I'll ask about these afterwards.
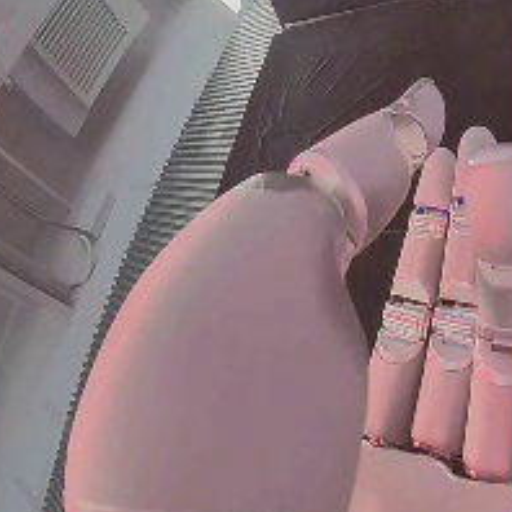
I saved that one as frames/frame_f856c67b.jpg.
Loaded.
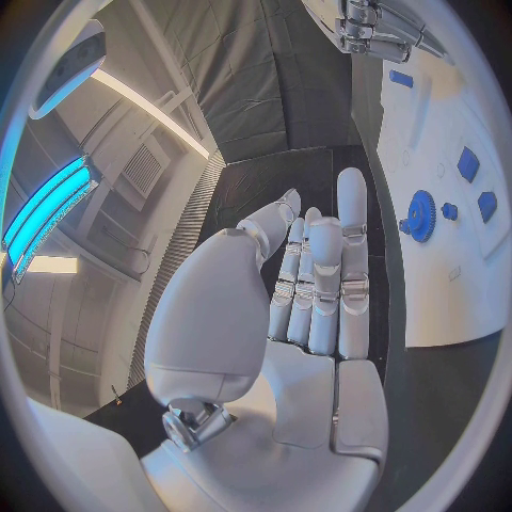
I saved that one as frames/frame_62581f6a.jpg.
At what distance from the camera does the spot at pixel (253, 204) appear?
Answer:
Approximately 1.08 meters
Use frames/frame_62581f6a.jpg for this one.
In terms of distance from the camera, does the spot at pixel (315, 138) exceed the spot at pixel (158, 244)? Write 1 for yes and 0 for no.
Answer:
0
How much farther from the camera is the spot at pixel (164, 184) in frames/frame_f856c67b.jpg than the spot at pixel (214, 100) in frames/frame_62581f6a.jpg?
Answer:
0.56 meters
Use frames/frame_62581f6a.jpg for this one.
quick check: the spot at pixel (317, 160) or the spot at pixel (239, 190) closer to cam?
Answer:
The spot at pixel (317, 160)
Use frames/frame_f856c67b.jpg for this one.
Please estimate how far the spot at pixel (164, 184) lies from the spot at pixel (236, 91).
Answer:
Approximately 0.46 meters
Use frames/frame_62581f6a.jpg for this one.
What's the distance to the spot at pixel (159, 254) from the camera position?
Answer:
Approximately 1.33 meters
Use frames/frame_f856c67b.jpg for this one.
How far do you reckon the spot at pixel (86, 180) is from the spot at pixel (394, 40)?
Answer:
Approximately 1.69 meters
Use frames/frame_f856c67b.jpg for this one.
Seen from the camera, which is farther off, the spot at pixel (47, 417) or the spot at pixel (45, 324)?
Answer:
The spot at pixel (45, 324)
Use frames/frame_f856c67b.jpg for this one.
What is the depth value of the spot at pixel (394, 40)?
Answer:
Approximately 1.06 meters
